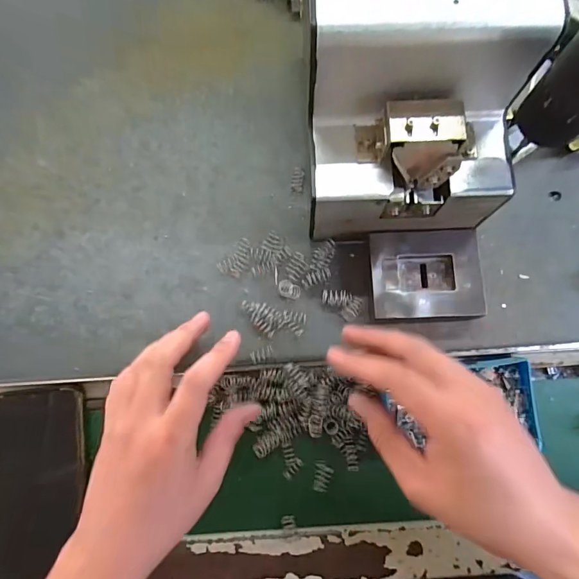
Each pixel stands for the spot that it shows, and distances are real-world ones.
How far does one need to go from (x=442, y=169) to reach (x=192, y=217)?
0.20 m

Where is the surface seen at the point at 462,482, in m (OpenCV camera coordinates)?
(0.087, 0.097, 0.204)

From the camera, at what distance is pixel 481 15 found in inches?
7.99

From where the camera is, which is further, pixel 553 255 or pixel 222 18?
pixel 222 18

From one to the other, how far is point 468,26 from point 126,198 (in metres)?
0.28

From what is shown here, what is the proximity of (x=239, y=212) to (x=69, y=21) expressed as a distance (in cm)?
25.8

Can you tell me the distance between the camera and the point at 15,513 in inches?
12.33

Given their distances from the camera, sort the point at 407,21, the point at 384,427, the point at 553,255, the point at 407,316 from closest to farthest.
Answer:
the point at 407,21 → the point at 384,427 → the point at 407,316 → the point at 553,255

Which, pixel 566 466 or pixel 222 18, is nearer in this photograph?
pixel 566 466

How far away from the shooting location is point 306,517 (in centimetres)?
32.0

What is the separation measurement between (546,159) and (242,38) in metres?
0.29

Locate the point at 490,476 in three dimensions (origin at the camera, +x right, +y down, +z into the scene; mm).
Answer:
(98, 91, 197)

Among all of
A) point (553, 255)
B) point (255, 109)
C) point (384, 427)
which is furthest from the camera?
point (255, 109)

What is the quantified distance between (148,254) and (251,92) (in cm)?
16.9

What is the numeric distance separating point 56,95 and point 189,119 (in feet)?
0.41

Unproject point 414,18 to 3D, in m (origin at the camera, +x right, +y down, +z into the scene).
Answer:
(0.062, -0.135, 0.203)

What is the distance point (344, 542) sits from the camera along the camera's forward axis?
0.32 meters

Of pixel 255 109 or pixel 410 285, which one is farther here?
pixel 255 109

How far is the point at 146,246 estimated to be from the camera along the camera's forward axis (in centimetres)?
33.6

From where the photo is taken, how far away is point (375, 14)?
0.669 feet

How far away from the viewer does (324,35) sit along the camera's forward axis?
0.21 meters

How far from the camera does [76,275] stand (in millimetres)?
330

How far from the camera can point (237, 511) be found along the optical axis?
31.9cm
